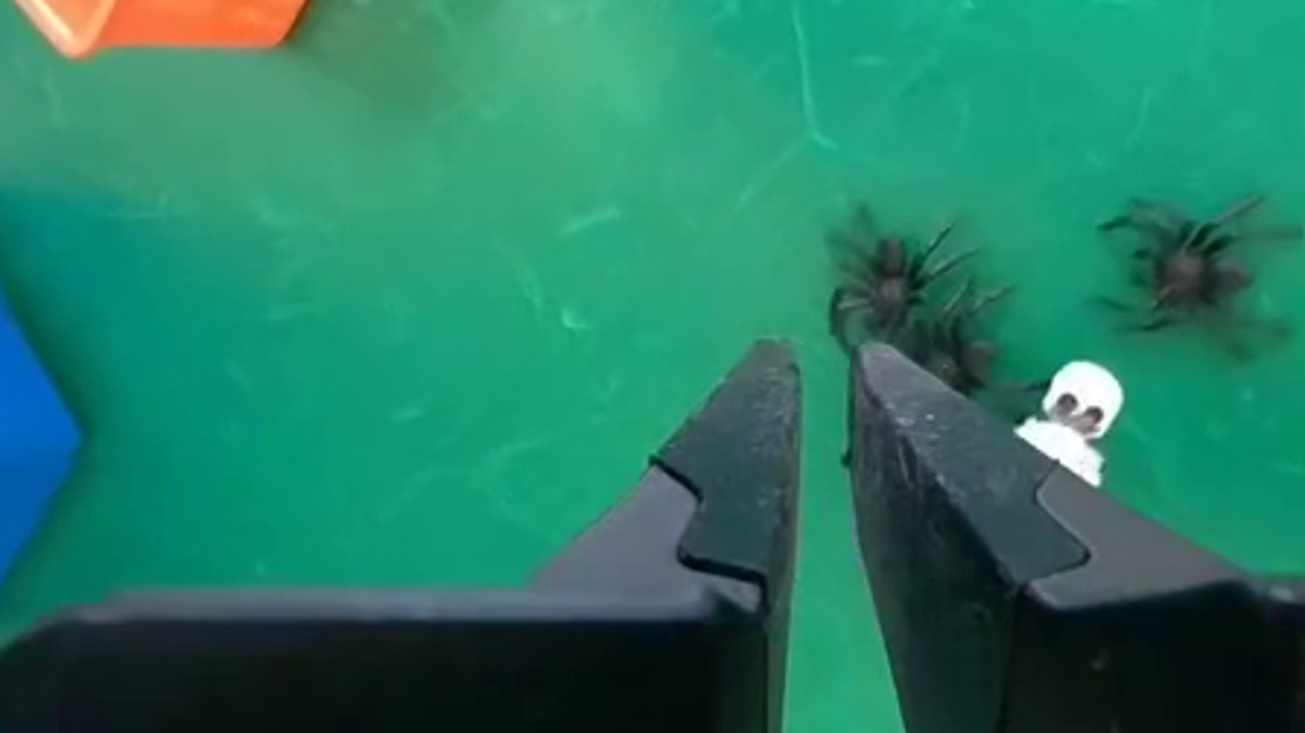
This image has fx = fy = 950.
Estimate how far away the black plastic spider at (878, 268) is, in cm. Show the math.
Physical size ≈ 2.2 cm
Endpoints: (839, 235), (921, 305)
Apparent size = √((921 − 839)² + (305 − 235)²) = 108 px
Depth = focal length × physical size / apparent size = 950 × 2.2 / 108 = 19.4 cm
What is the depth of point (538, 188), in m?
0.227
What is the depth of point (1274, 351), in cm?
16.1
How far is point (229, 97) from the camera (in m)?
0.275
